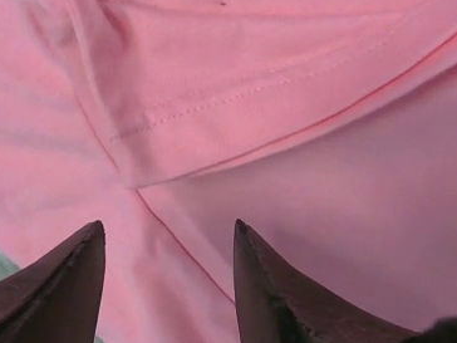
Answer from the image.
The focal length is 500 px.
### left or right to line up w/ the pink cloth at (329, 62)?
A: left B: right
B: right

### If we only count the gripper's forward direction, how far is the pink cloth from the fingertips?
A: 20.4 cm B: 4.5 cm C: 9.6 cm D: 43.4 cm
B: 4.5 cm

